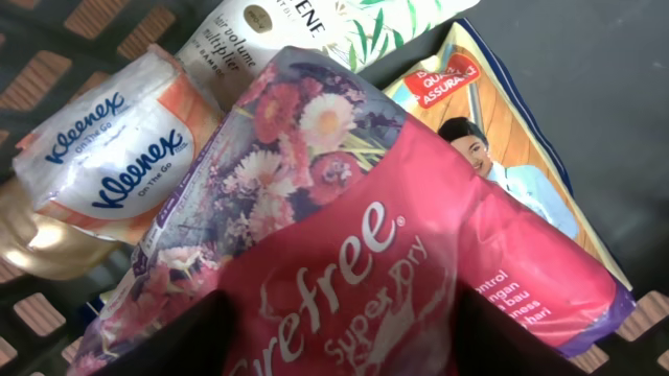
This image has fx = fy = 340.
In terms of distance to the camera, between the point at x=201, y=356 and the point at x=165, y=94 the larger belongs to the point at x=165, y=94.
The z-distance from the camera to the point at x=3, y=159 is 13.1 centimeters.
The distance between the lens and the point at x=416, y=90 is 13.1 centimeters.
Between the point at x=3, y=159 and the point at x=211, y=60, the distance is 9.3 centimeters.
